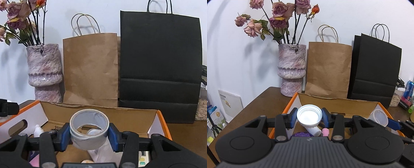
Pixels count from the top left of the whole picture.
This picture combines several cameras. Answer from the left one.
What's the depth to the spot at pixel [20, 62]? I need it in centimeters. 58.0 centimeters
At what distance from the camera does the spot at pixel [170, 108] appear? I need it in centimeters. 36.4 centimeters
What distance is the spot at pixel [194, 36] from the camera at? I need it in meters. 0.310 meters
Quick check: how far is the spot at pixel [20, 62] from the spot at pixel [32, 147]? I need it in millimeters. 635 millimeters
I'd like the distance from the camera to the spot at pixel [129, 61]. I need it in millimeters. 371 millimeters
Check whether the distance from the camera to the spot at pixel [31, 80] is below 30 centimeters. No
